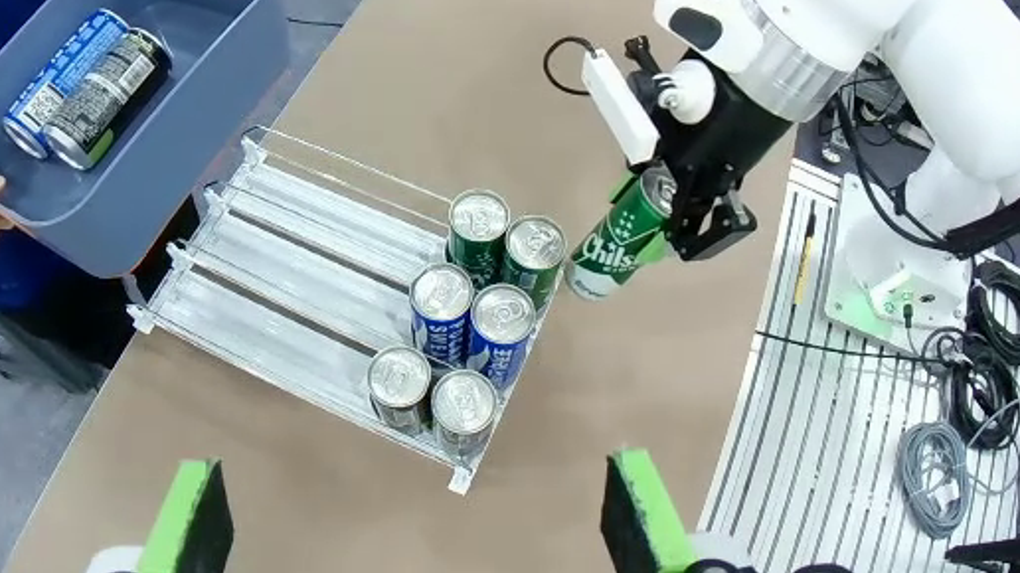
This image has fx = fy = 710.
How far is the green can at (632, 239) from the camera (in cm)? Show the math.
Physical size ~ 5.4 cm
Opposite edges: (605, 218), (658, 260)
Apparent size = sqrt((658 - 605)**2 + (260 - 218)**2) = 68 px
Distance from the camera = focal length * physical size / apparent size = 710 * 5.4 / 68 = 56.4 cm
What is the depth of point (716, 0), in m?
0.391
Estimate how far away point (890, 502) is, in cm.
72.2
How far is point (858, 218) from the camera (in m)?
0.890
